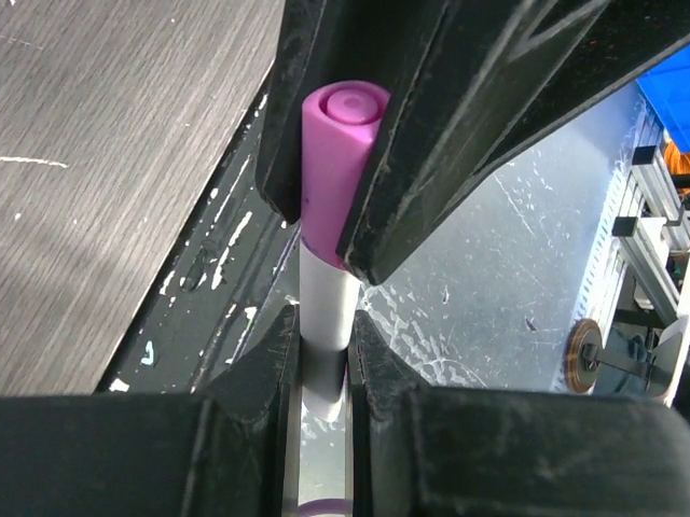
In this photo, of pixel (609, 135) and pixel (210, 173), the more distant one is pixel (609, 135).
From where the picture was taken, pixel (493, 343) is about 45.5 centimetres away.
From pixel (609, 135) to pixel (210, 173) it is 54.9 centimetres.
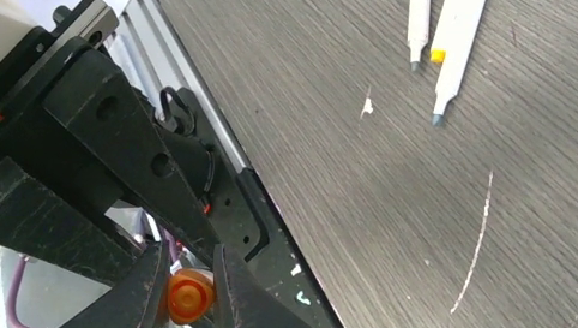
In this photo, of pixel (197, 9) and pixel (192, 144), the more distant one is pixel (197, 9).
From where the picture was taken, pixel (238, 157) is about 44.0 centimetres away.
From pixel (197, 9) to pixel (128, 120) it is 42.1 centimetres.
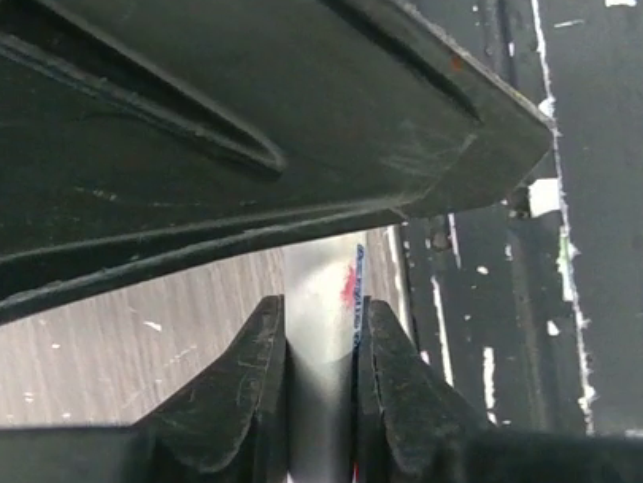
In this photo, of pixel (585, 70) and pixel (10, 143), the more distant one is pixel (585, 70).
From where the picture was taken, pixel (338, 358) is about 11.0 centimetres away.
From pixel (585, 70) to pixel (496, 461) it is 22.6 centimetres.
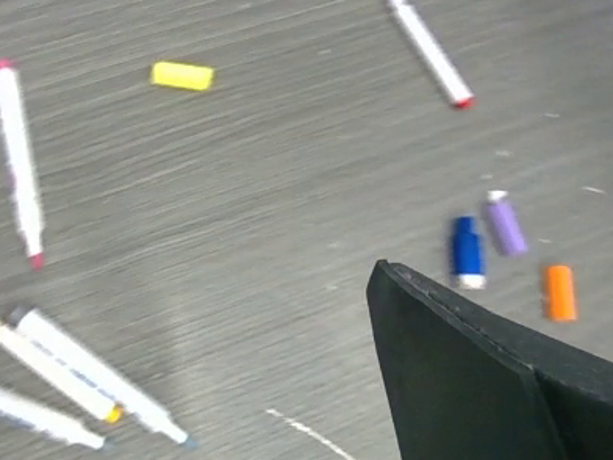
In this photo, of pixel (341, 457) and pixel (535, 39), the more distant one is pixel (535, 39).
From where the picture was taken, pixel (210, 49) is about 37.8 centimetres away.
From pixel (341, 457) to pixel (380, 91) it is 20.5 centimetres.
